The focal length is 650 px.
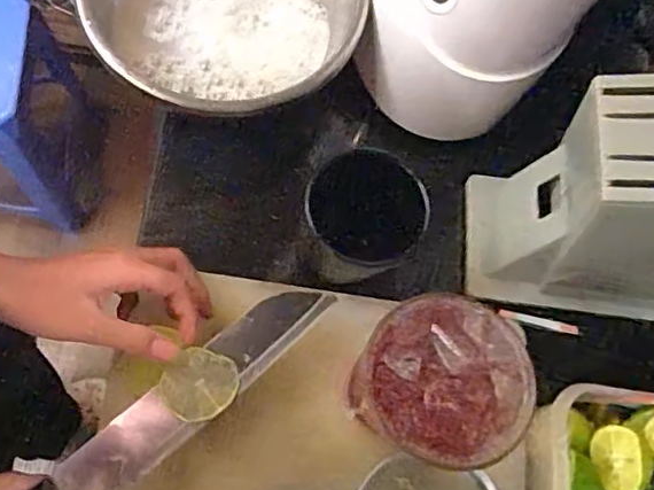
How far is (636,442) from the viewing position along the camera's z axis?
438 millimetres

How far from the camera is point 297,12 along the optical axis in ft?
1.787

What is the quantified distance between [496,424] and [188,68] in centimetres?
34.0

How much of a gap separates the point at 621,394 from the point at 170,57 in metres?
0.396

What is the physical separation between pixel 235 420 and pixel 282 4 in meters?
0.337

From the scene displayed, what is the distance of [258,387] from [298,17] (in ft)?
0.994

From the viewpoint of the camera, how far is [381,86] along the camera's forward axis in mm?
561

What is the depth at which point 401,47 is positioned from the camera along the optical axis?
0.527m

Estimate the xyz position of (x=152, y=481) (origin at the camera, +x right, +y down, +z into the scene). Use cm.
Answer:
(-11.9, 15.7, 42.8)

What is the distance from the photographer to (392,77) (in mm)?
552

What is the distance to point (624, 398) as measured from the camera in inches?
18.10

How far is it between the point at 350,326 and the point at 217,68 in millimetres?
227

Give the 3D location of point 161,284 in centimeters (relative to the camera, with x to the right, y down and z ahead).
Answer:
(-10.8, 2.5, 40.6)

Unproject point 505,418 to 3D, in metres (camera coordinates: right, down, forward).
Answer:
(0.089, 0.090, 0.366)

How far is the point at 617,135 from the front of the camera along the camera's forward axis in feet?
1.249

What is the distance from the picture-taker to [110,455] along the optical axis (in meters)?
0.401

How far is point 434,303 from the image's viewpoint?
1.219 ft
